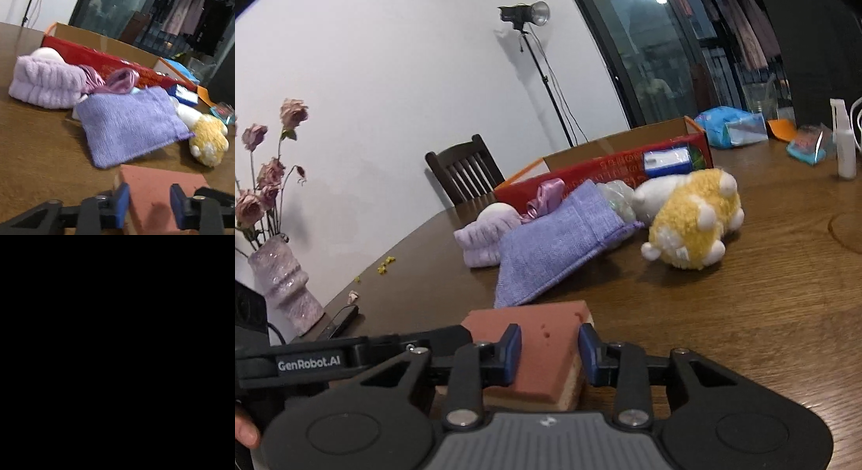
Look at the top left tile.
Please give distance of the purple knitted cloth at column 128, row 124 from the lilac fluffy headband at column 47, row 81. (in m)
0.116 meters
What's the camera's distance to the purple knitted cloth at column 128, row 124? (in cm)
Depth: 24.0 centimeters.
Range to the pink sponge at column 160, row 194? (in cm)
Looks like 15.9 centimeters.
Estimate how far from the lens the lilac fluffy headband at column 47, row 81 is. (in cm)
25.9 centimeters, roughly.
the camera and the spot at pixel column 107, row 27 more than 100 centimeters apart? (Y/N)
Y
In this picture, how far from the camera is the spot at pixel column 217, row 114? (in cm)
About 56.2 centimeters.
